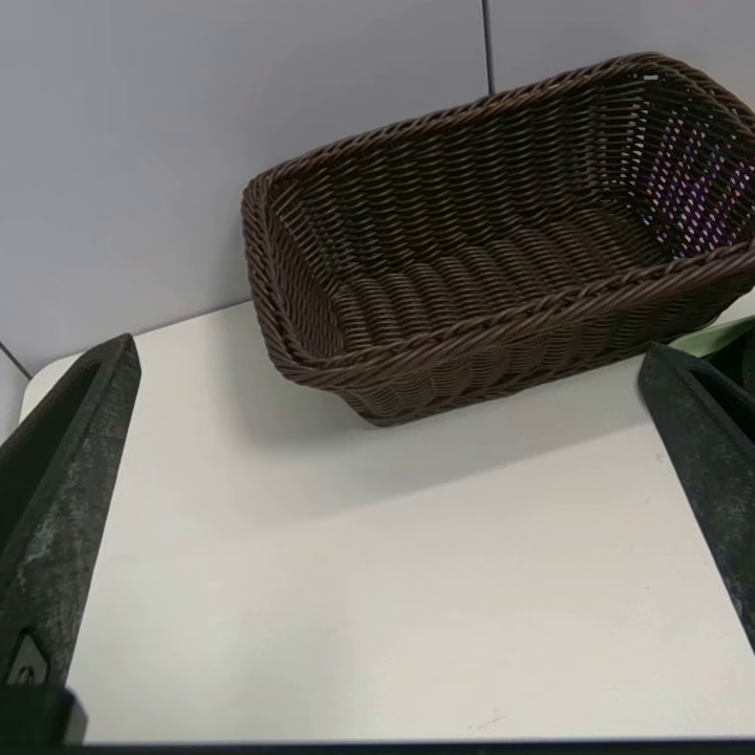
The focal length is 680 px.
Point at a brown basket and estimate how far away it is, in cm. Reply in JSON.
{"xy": [505, 239], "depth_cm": 49.9}
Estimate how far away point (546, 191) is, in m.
0.488
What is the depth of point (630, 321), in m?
0.369
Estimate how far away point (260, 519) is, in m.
0.409
